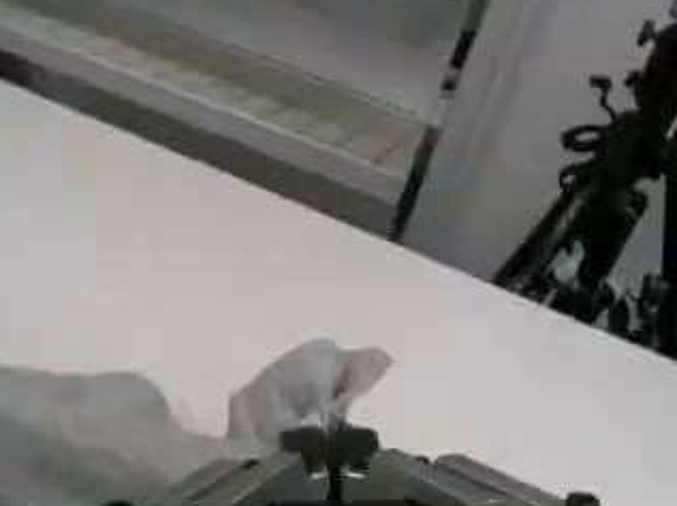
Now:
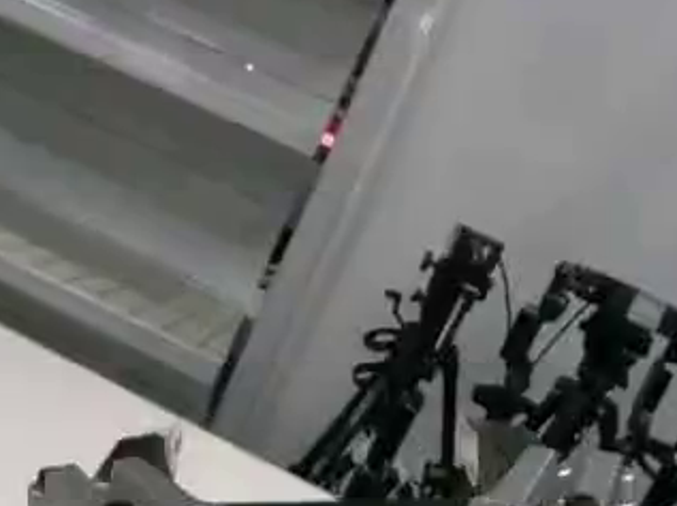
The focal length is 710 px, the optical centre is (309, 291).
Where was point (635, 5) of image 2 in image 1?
out of view
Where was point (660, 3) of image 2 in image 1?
out of view
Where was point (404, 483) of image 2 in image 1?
[620, 299]
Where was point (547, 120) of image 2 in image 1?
out of view
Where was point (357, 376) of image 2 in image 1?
[563, 180]
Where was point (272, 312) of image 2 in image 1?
[458, 118]
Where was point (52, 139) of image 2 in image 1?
out of view
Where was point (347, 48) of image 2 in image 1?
out of view
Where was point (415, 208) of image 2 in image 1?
out of view
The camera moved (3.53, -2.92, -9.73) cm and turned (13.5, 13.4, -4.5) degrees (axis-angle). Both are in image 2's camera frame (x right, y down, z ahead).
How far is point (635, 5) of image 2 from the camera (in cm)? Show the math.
In image 1: out of view, so can't triangulate
Depth ≈ 140.7 cm
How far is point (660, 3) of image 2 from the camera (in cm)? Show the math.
In image 1: out of view, so can't triangulate
Depth ≈ 140.2 cm
